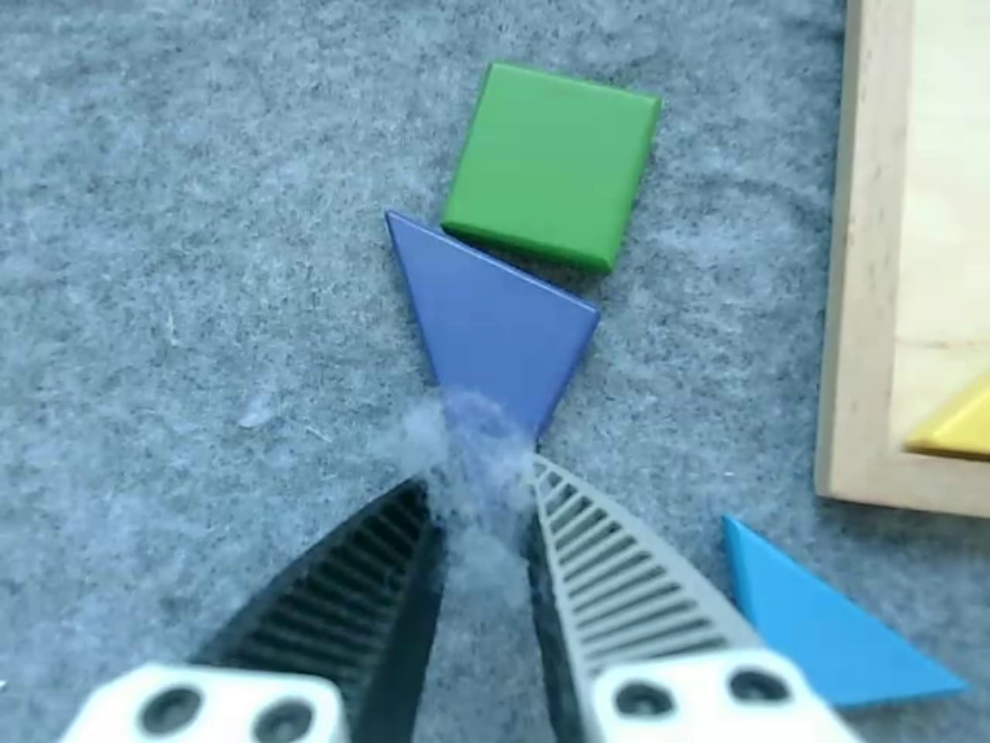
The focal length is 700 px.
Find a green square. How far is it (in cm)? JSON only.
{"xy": [554, 154], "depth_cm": 13.3}
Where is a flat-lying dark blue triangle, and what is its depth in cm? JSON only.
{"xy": [506, 336], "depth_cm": 13.0}
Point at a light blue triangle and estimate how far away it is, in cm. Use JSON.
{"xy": [857, 661], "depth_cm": 11.6}
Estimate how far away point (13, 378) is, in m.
0.148
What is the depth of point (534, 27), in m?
0.147
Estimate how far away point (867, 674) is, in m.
0.115
